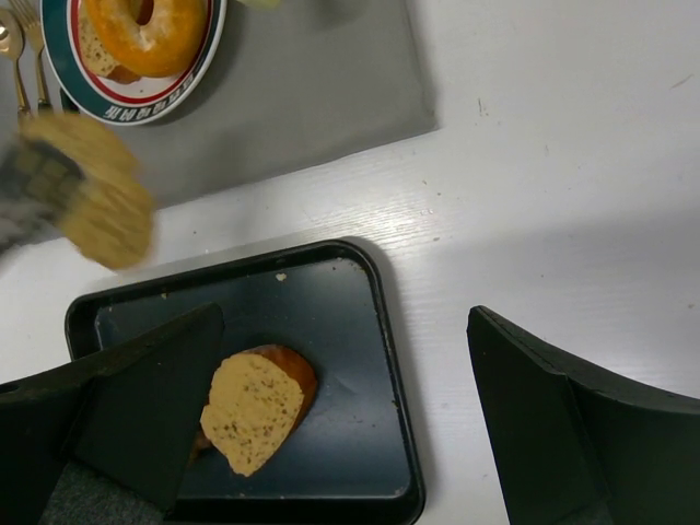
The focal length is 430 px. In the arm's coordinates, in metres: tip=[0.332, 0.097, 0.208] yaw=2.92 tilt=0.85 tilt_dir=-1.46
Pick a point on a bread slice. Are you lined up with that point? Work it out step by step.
Bread slice: at (264, 387)
Spot straight below the gripper: (441, 266)
Gap right in the picture ~ -0.142 m
Gap up in the picture ~ -0.105 m
Picture right, in the arm's axes = (cos(yaw), sin(yaw)) = (cos(2.92), sin(2.92)) = (-0.976, 0.220)
Picture up, in the arm's axes = (-sin(yaw), cos(yaw)) = (-0.220, -0.976)
Move = gap right * picture right + gap up * picture up = -0.142 * (-0.976, 0.220) + (-0.105) * (-0.220, -0.976) = (0.162, 0.071) m
Target = tip + move = (0.332, 0.097) + (0.162, 0.071) = (0.494, 0.168) m
Distance to move = sqrt(0.162**2 + 0.071**2) = 0.177 m
Lined up (within 0.02 m)? 0.177 >= 0.02, so no
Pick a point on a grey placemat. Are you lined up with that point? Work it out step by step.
Grey placemat: at (312, 82)
Spot straight below the gripper: (441, 266)
Gap right in the picture ~ -0.099 m
Gap up in the picture ~ 0.142 m
Picture right, in the arm's axes = (cos(yaw), sin(yaw)) = (cos(2.92), sin(2.92)) = (-0.976, 0.220)
Picture up, in the arm's axes = (-sin(yaw), cos(yaw)) = (-0.220, -0.976)
Move = gap right * picture right + gap up * picture up = -0.099 * (-0.976, 0.220) + 0.142 * (-0.220, -0.976) = (0.065, -0.160) m
Target = tip + move = (0.332, 0.097) + (0.065, -0.160) = (0.397, -0.063) m
Distance to move = sqrt(0.065**2 + (-0.160)**2) = 0.173 m
Lined up (within 0.02 m)? 0.173 >= 0.02, so no
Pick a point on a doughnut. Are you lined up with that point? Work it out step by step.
Doughnut: at (159, 48)
Spot straight below the gripper: (441, 266)
Gap right in the picture ~ -0.210 m
Gap up in the picture ~ 0.169 m
Picture right, in the arm's axes = (cos(yaw), sin(yaw)) = (cos(2.92), sin(2.92)) = (-0.976, 0.220)
Picture up, in the arm's axes = (-sin(yaw), cos(yaw)) = (-0.220, -0.976)
Move = gap right * picture right + gap up * picture up = -0.210 * (-0.976, 0.220) + 0.169 * (-0.220, -0.976) = (0.168, -0.211) m
Target = tip + move = (0.332, 0.097) + (0.168, -0.211) = (0.500, -0.114) m
Distance to move = sqrt(0.168**2 + (-0.211)**2) = 0.270 m
Lined up (within 0.02 m)? 0.270 >= 0.02, so no
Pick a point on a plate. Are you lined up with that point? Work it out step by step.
Plate: at (144, 101)
Spot straight below the gripper: (441, 266)
Gap right in the picture ~ -0.258 m
Gap up in the picture ~ 0.142 m
Picture right, in the arm's axes = (cos(yaw), sin(yaw)) = (cos(2.92), sin(2.92)) = (-0.976, 0.220)
Picture up, in the arm's axes = (-sin(yaw), cos(yaw)) = (-0.220, -0.976)
Move = gap right * picture right + gap up * picture up = -0.258 * (-0.976, 0.220) + 0.142 * (-0.220, -0.976) = (0.221, -0.195) m
Target = tip + move = (0.332, 0.097) + (0.221, -0.195) = (0.553, -0.098) m
Distance to move = sqrt(0.221**2 + (-0.195)**2) = 0.295 m
Lined up (within 0.02 m)? 0.295 >= 0.02, so no
